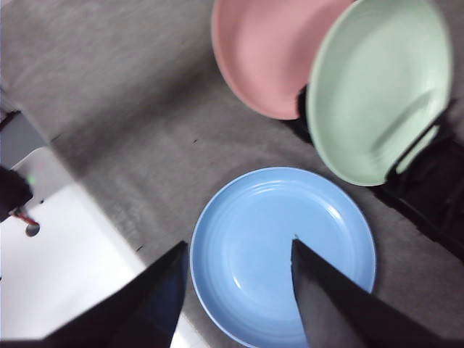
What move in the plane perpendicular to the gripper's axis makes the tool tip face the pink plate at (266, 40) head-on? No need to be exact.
Right by 1 inch; up by 3 inches.
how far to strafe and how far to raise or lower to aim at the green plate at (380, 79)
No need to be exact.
Right by 6 inches; up by 1 inch.
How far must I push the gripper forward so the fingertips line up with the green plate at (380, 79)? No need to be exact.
11 inches.
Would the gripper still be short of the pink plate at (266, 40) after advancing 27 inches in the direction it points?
No.
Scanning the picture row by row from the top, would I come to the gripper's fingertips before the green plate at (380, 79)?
No.
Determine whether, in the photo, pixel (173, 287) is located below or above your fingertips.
Pixel (173, 287) appears below the fingertips in the photo.
